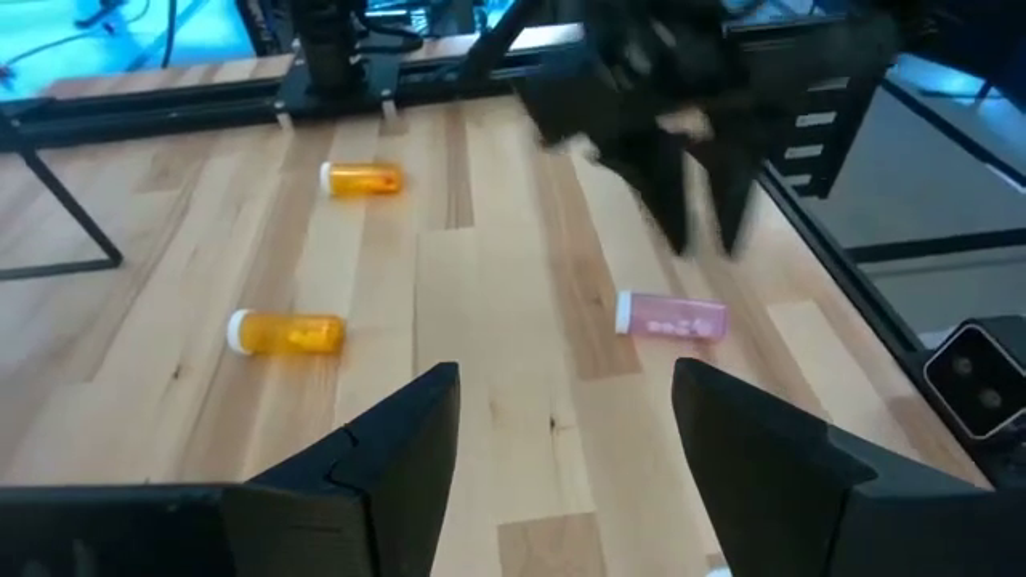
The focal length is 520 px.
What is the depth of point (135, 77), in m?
0.637
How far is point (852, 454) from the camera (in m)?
0.065
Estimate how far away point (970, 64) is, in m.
2.286
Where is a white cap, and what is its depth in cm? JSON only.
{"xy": [241, 313], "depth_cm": 31.6}
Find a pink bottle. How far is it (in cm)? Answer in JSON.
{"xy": [650, 314], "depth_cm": 30.9}
